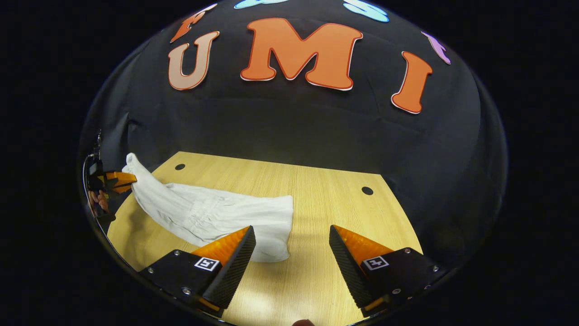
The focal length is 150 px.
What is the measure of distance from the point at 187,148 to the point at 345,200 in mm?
822

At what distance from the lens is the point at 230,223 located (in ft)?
1.083

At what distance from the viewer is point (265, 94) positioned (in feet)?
1.387

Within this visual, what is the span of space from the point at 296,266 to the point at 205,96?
0.687 meters

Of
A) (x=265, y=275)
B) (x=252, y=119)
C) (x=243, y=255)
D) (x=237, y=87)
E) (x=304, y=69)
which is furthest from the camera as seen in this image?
(x=252, y=119)

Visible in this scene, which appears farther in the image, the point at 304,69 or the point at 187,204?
the point at 187,204

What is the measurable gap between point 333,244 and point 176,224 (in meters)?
0.480

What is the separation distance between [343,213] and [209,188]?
504mm

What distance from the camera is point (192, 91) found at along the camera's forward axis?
40.4cm

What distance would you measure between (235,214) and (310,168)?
405 mm

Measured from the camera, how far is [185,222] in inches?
13.61

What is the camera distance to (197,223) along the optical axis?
0.346 metres

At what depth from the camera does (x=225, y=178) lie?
569mm

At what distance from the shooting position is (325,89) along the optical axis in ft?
1.276

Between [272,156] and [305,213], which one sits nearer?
[305,213]

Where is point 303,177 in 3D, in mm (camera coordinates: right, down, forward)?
(53, 52, 601)

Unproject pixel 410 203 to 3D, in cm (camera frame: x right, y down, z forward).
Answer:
(69.3, 24.1, 59.5)

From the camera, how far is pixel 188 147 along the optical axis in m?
0.638

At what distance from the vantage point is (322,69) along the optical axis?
334 millimetres

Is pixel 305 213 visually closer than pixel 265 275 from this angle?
No

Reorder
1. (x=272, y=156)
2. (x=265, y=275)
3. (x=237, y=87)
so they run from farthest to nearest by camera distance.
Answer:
(x=272, y=156) → (x=237, y=87) → (x=265, y=275)

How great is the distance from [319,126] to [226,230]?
1.563ft

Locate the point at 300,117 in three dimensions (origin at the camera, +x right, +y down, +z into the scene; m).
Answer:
(0.035, -0.193, 0.481)
